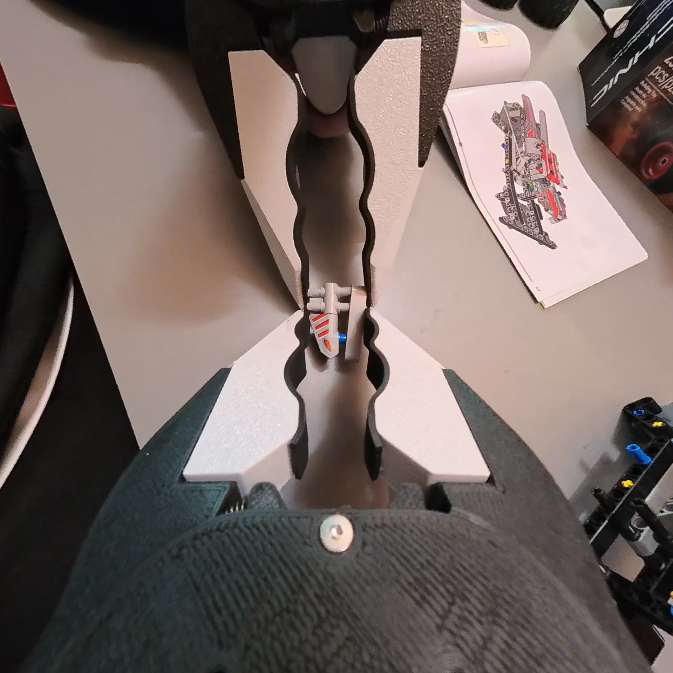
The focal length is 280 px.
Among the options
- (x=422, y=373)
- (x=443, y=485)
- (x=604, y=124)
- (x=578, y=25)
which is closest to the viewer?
(x=443, y=485)

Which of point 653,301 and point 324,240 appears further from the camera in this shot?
point 653,301

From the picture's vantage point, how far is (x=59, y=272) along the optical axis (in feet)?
0.597

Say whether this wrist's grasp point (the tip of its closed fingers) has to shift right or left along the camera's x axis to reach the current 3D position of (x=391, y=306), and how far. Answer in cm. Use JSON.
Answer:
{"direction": "right", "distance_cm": 3.3}

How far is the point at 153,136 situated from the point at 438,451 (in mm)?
223

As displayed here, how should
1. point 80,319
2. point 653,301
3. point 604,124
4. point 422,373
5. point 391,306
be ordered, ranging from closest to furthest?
point 422,373 < point 391,306 < point 80,319 < point 653,301 < point 604,124

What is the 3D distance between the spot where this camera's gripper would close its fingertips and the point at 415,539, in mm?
116

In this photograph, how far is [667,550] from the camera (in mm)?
117

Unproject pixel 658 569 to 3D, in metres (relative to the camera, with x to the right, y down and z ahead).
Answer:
(0.144, 0.104, 0.126)

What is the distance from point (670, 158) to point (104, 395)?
470 millimetres

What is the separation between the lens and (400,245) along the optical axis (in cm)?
18.3

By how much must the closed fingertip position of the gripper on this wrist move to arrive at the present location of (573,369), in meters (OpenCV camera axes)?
(0.153, 0.036, 0.030)

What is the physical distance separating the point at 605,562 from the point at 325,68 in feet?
0.926

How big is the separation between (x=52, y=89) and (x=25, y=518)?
0.241m

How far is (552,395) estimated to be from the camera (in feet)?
0.570

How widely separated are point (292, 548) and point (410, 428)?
3.9cm

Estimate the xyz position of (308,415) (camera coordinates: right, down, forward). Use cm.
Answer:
(-1.4, 4.0, 14.1)

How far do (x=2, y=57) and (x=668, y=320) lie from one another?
47.0cm

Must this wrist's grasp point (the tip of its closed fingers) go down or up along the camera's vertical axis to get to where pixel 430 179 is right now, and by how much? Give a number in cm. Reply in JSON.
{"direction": "up", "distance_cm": 10.0}

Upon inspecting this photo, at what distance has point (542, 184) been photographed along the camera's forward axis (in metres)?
0.228

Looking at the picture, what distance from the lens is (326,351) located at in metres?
0.140

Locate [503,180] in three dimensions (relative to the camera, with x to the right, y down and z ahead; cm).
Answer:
(12.9, -12.1, 21.8)

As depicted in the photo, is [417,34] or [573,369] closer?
[417,34]

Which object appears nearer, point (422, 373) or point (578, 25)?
point (422, 373)

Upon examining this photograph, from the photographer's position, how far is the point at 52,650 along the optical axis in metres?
0.041

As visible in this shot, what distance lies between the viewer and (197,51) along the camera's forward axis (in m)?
0.103

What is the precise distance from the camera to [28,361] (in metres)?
0.166
